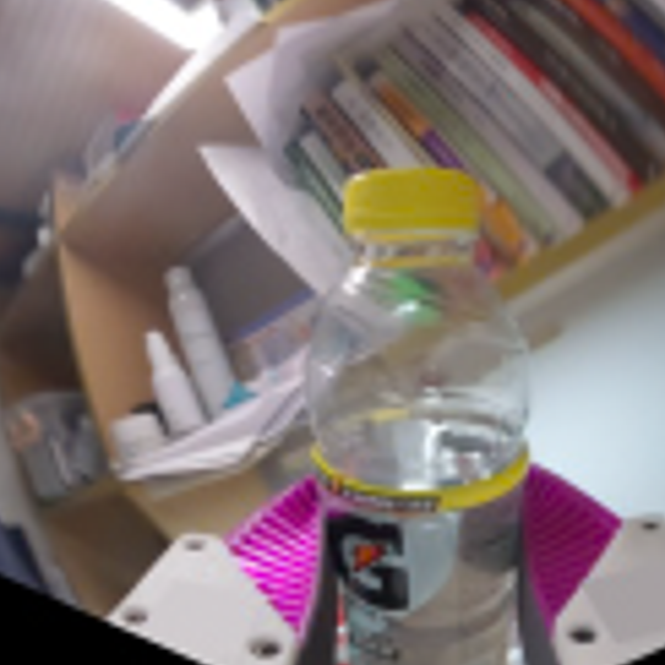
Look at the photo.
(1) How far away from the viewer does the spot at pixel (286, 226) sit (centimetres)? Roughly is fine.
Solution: Depth: 46 cm.
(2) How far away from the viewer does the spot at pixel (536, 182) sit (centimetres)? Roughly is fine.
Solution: Depth: 35 cm.
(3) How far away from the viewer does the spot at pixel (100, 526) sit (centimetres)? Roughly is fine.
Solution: Depth: 85 cm.
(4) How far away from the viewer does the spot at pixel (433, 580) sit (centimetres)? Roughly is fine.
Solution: Depth: 10 cm.
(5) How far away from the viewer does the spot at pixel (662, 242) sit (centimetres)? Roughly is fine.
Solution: Depth: 56 cm.
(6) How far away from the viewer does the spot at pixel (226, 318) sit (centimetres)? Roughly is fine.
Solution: Depth: 90 cm.
